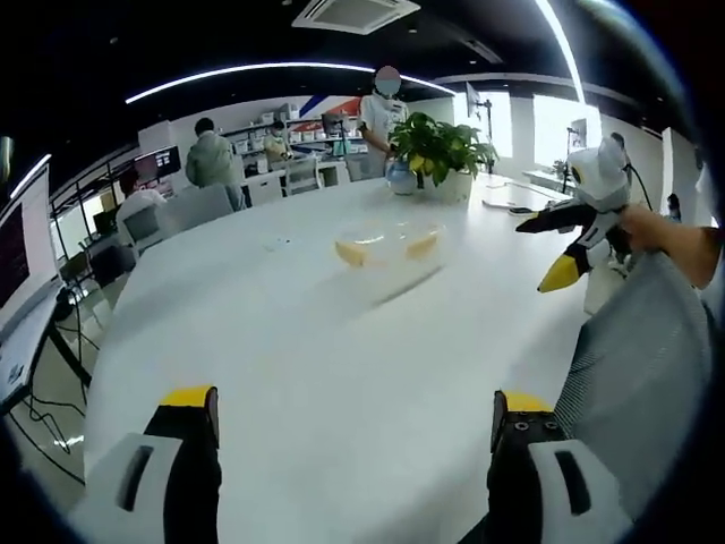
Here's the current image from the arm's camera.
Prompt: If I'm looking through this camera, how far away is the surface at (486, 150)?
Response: From the lens, the surface at (486, 150) is about 655 millimetres away.

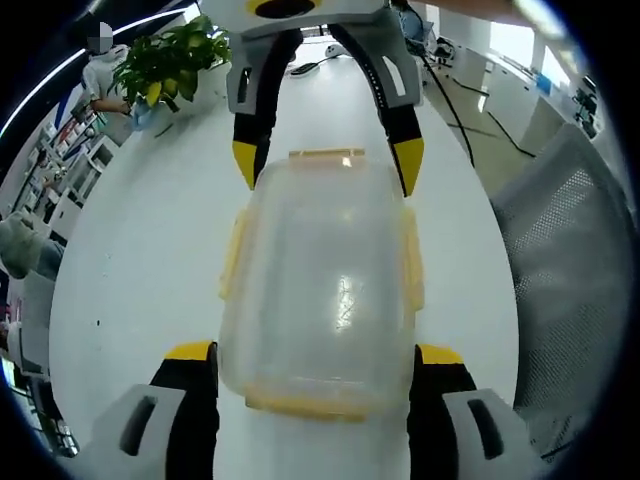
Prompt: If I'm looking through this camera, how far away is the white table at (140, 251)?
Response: From the lens, the white table at (140, 251) is about 244 millimetres away.

